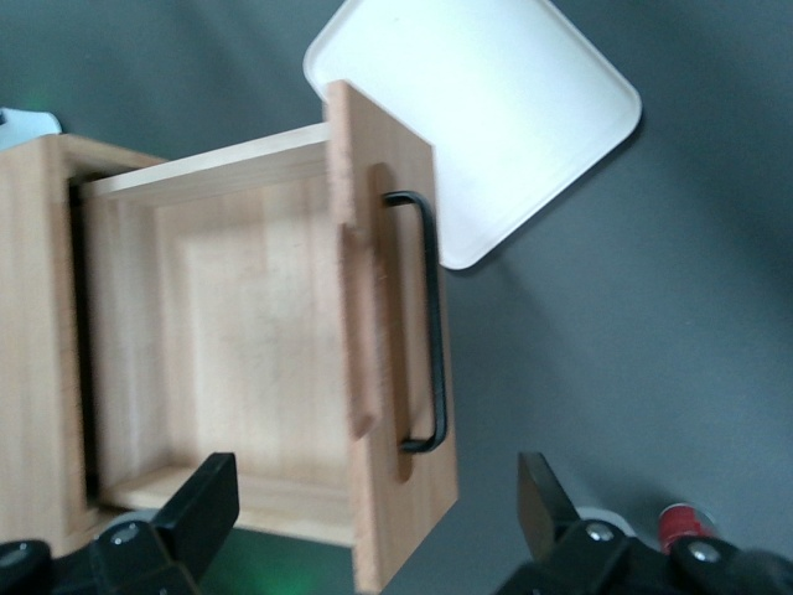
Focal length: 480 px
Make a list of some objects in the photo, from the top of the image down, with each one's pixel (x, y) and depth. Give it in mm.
1. white plastic object: [514, 104]; 532 mm
2. white plastic object: [17, 127]; 909 mm
3. wooden drawer box: [263, 301]; 433 mm
4. wooden drawer box: [42, 480]; 373 mm
5. red cylindrical object: [677, 521]; 443 mm

